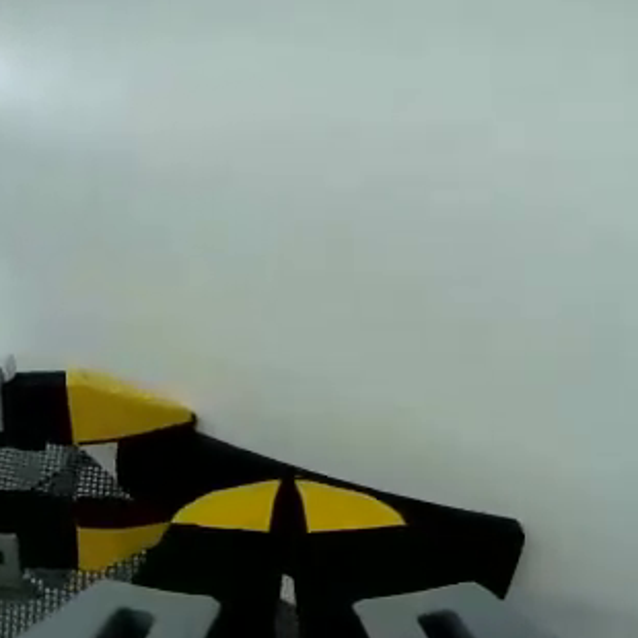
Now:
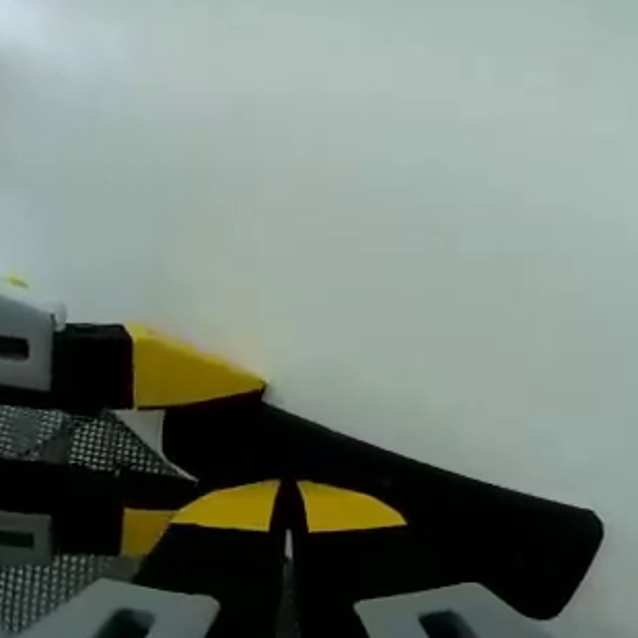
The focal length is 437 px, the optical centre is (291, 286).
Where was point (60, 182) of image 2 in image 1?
[27, 238]
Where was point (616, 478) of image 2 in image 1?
[547, 485]
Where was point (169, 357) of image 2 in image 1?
[103, 397]
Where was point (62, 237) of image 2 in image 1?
[33, 290]
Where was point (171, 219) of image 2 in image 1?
[119, 268]
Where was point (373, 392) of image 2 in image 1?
[298, 415]
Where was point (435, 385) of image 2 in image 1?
[352, 405]
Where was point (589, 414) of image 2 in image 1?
[508, 423]
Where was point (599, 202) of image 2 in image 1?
[500, 211]
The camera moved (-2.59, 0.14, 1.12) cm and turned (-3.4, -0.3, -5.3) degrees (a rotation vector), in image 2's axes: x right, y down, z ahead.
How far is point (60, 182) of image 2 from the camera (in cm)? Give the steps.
Same point in image 1: (27, 238)
Lens distortion: too large to triangulate
Depth ≈ 23.0 cm
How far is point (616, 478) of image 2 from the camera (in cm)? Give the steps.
Same point in image 1: (547, 485)
Lens distortion: too large to triangulate
Depth ≈ 9.0 cm
